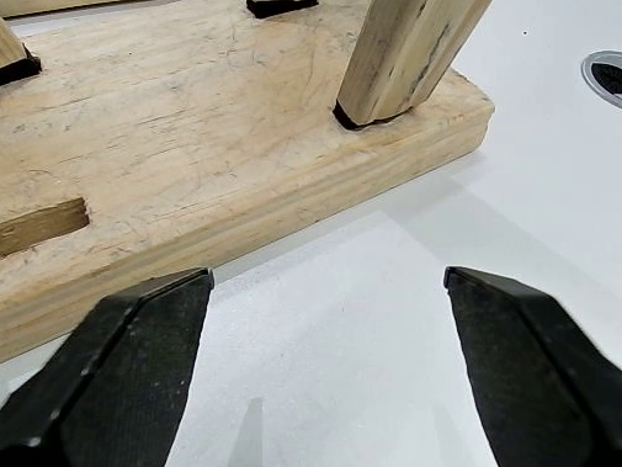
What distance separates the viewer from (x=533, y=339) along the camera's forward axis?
61mm

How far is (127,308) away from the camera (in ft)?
0.232

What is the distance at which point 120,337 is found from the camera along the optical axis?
67mm

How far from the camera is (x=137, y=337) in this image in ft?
0.227

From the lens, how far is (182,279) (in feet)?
0.303

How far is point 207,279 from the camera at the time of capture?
0.101 meters

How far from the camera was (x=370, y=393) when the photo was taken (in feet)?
0.458

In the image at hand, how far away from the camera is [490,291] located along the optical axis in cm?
7.7
